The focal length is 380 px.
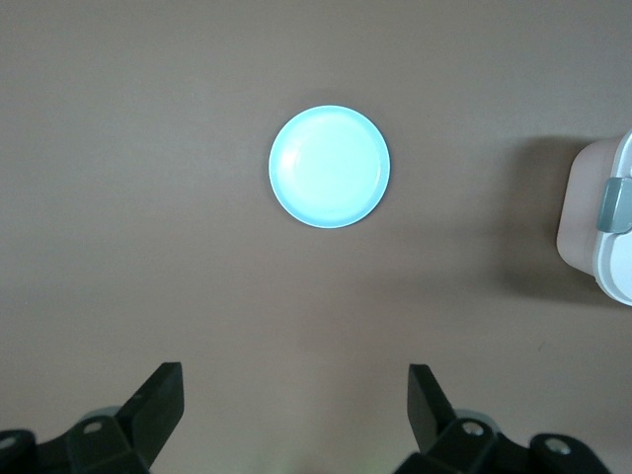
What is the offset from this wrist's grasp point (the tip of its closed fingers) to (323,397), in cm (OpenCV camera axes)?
(1.8, 20.9, 49.9)

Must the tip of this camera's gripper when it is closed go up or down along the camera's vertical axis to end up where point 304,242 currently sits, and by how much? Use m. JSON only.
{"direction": "up", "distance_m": 0.060}

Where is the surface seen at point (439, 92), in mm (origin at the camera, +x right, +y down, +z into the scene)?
(184, -227, 581)

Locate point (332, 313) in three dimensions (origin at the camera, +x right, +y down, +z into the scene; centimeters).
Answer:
(2.2, 12.1, 64.0)

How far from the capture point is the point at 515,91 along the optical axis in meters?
0.576

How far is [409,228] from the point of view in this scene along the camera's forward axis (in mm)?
614

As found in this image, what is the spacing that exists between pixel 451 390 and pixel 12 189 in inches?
31.97

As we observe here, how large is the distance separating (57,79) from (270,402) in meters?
0.634

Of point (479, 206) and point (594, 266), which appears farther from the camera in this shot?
point (479, 206)

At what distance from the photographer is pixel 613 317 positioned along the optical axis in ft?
2.043

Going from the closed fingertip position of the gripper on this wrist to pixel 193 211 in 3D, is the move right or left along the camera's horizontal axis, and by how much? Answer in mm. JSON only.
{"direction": "left", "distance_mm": 195}

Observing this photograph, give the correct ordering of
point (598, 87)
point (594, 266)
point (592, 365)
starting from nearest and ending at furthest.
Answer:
point (594, 266)
point (598, 87)
point (592, 365)

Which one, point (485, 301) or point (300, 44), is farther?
point (485, 301)

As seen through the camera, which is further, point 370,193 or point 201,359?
point 201,359

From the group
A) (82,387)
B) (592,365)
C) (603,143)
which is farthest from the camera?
(82,387)

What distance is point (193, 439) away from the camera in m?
0.685

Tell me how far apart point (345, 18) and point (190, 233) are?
16.24 inches

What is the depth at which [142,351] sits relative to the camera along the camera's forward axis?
66.3cm

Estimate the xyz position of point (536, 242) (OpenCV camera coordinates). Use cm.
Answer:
(34.8, 0.2, 60.9)

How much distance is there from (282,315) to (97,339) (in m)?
0.331

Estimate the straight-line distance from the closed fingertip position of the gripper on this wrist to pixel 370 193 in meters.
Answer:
0.464

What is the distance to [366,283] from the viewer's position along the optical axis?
0.630 m

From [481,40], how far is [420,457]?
63.3cm

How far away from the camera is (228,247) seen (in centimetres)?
63.0

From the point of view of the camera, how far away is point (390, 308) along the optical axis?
24.99 inches

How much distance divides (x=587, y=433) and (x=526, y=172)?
46.3 cm

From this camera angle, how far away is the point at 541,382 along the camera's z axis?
644 mm
